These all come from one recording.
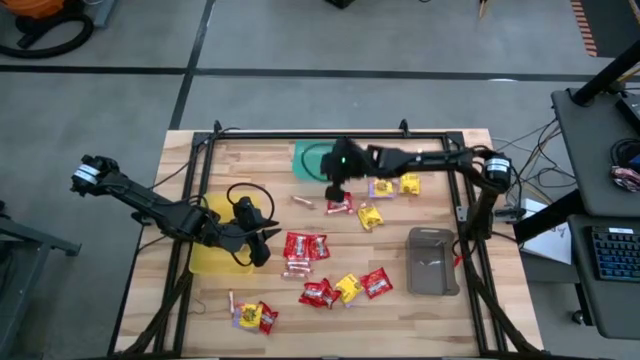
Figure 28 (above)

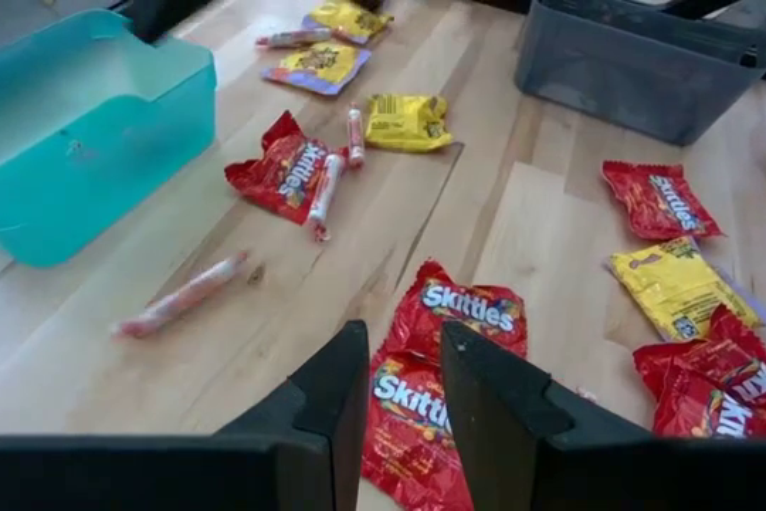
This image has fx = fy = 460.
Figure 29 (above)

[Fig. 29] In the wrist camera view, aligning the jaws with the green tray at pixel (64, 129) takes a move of 25 cm left and 3 cm up.
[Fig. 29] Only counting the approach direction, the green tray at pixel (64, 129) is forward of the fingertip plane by 28 cm.
